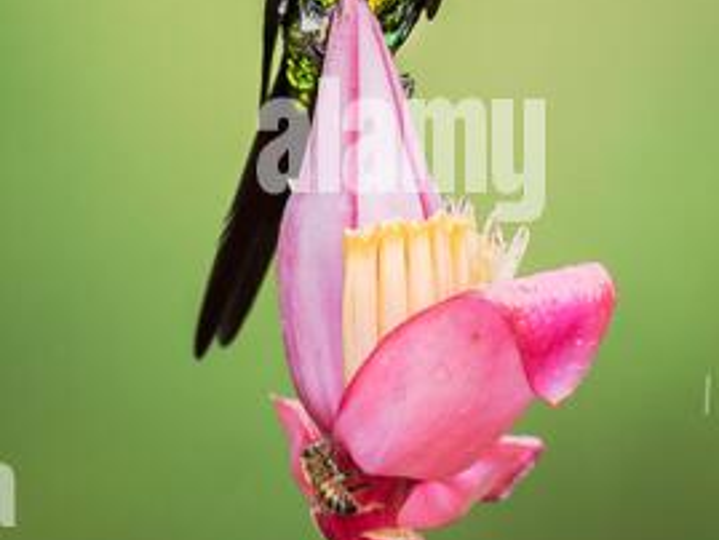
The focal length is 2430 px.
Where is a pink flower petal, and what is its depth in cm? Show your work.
Pixel: (343, 196)
Opposite edges: (316, 421), (370, 9)
Size in the image = sqrt((370 - 316)**2 + (421 - 9)**2) = 416 px
Actual size ~ 6.3 cm
Depth = focal length * actual size / size in the image = 2430 * 6.3 / 416 = 36.8 cm
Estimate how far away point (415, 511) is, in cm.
36.6
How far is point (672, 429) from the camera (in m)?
0.57
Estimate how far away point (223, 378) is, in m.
0.54
